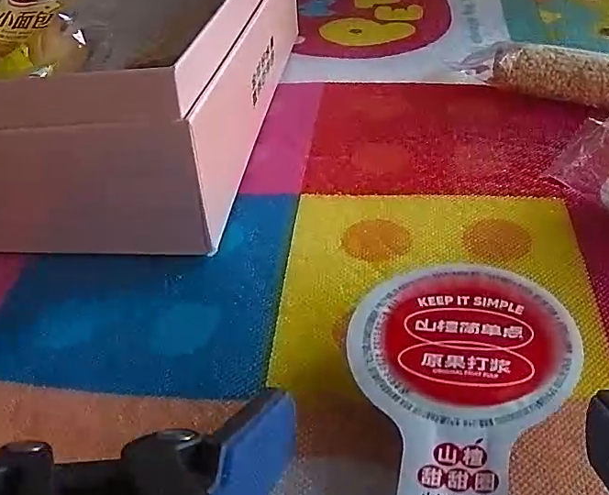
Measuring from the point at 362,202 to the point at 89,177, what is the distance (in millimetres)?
99

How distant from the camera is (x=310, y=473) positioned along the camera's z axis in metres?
0.163

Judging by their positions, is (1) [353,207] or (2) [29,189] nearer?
(2) [29,189]

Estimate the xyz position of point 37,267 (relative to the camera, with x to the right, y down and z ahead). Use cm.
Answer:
(-9.8, 0.7, 23.7)

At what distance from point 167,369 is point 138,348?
1.4 cm

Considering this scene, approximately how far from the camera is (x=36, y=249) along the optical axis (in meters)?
0.240

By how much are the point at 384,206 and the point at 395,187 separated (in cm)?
1.3

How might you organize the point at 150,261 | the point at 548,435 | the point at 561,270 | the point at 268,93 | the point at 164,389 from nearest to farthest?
1. the point at 548,435
2. the point at 164,389
3. the point at 561,270
4. the point at 150,261
5. the point at 268,93

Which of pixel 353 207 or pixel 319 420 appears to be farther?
pixel 353 207

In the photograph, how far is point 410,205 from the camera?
0.245 m

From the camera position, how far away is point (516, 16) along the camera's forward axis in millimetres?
386

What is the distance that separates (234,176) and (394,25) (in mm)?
187

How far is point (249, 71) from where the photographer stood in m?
0.266

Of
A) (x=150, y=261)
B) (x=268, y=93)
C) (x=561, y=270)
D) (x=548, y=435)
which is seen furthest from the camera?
(x=268, y=93)

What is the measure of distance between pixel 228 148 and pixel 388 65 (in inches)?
5.35

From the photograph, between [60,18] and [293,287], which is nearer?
[293,287]

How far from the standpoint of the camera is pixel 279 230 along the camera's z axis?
24.1cm

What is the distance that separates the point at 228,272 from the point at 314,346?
4.4cm

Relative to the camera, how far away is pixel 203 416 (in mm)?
181

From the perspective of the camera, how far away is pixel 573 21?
1.227 ft

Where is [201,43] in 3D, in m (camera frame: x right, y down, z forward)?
(-0.035, -0.065, 0.212)

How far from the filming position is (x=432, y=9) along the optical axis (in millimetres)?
401

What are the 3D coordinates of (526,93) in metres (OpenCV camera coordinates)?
(0.101, -0.072, 0.298)
